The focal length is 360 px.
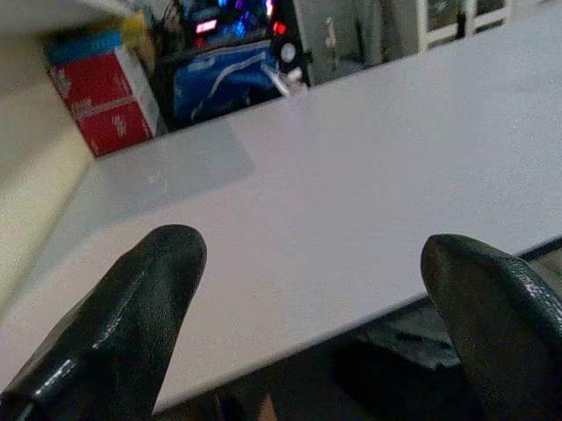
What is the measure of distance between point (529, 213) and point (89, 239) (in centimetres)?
47.7

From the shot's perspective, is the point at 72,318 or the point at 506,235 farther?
the point at 506,235

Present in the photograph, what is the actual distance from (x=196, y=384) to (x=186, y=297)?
17.1 cm

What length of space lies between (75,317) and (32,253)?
487mm

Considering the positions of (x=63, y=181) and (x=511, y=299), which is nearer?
(x=511, y=299)

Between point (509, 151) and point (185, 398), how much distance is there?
39.3 centimetres

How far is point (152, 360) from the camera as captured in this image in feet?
0.231

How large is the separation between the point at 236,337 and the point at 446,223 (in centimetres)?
20.0

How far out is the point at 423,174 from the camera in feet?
1.290

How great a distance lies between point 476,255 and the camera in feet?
0.261

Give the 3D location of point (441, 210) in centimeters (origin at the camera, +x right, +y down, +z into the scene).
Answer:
(14.3, 0.0, 33.1)

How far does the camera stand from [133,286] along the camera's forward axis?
0.067 metres

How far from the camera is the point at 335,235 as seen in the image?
33.7 centimetres

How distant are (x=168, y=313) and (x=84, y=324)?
2.0 centimetres

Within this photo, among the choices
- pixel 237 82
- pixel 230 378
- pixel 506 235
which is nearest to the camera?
pixel 230 378

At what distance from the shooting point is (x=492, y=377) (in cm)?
7.4

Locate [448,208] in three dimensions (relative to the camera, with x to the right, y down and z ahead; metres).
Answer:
(0.149, -0.003, 0.331)

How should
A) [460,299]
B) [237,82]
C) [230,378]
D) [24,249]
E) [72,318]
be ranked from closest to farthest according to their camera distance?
[72,318] → [460,299] → [230,378] → [24,249] → [237,82]

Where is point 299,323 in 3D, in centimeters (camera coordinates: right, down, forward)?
(1.0, 7.9, 25.3)

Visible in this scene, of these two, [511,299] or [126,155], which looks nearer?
[511,299]

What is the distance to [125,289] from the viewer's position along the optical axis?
0.066 m

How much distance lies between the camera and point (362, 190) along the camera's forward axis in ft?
1.293

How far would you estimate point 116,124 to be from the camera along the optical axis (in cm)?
80.5
